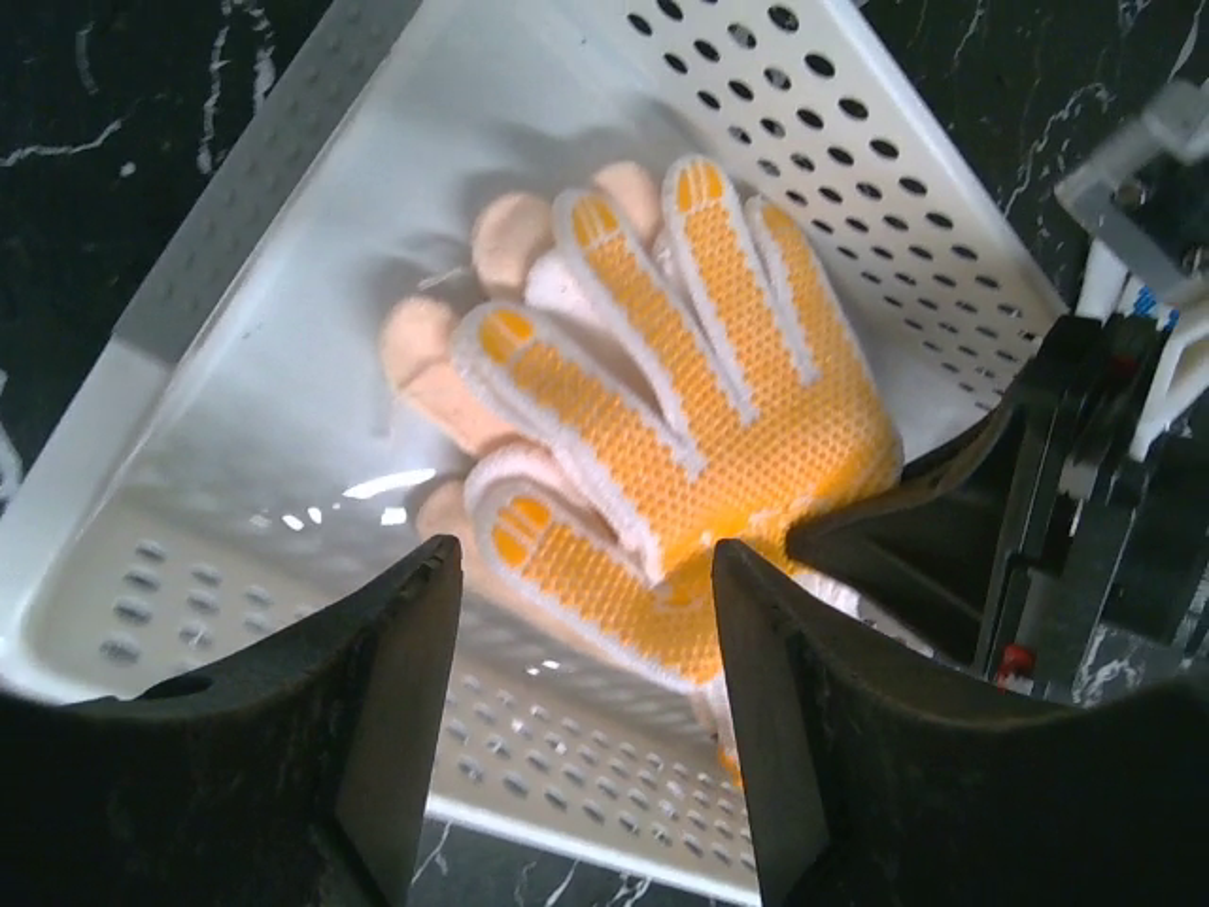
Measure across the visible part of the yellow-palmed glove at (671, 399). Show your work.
Actual span: about 14.4 cm
Edge pixels: (506, 583), (809, 248)
Apparent span = sqrt((809 - 506)^2 + (583 - 248)^2) = 452 px
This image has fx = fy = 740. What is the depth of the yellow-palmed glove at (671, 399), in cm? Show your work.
Depth = focal length * actual span / apparent span = 740 * 14.4 / 452 = 23.6 cm
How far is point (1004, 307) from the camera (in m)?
0.233
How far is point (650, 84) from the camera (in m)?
0.224
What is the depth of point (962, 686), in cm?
7.4
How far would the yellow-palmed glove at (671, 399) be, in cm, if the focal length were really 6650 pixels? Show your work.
Depth = focal length * actual span / apparent span = 6650 * 14.4 / 452 = 211.9 cm
